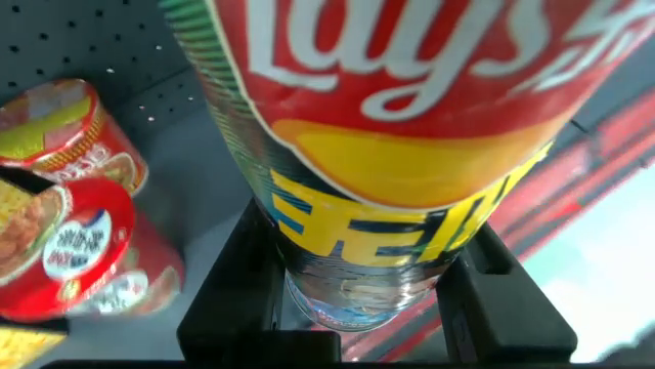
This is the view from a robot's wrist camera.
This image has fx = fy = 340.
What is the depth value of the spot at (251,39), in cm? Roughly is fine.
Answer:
I'd estimate 4cm.
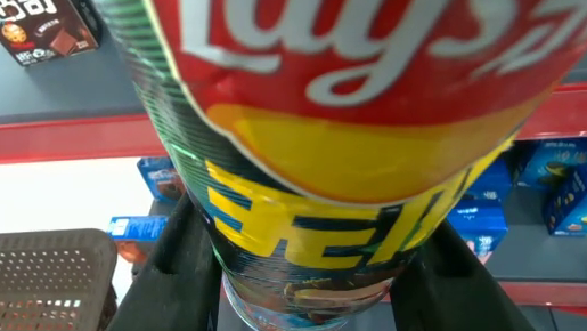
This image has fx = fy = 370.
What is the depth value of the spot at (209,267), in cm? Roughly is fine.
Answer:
I'd estimate 8cm.
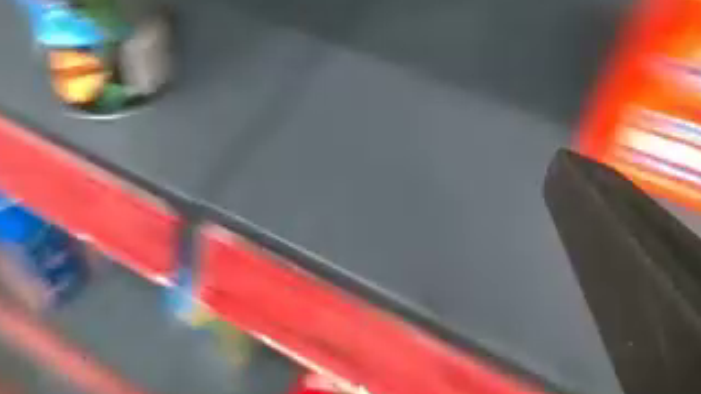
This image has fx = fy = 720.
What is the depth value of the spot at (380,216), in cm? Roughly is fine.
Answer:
I'd estimate 31cm.
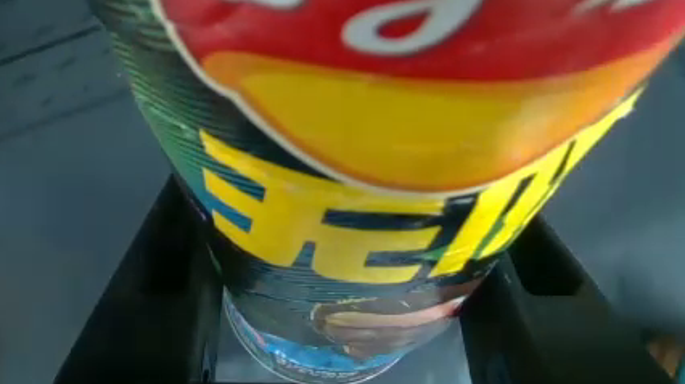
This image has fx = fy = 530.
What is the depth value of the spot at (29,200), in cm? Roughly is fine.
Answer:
I'd estimate 22cm.
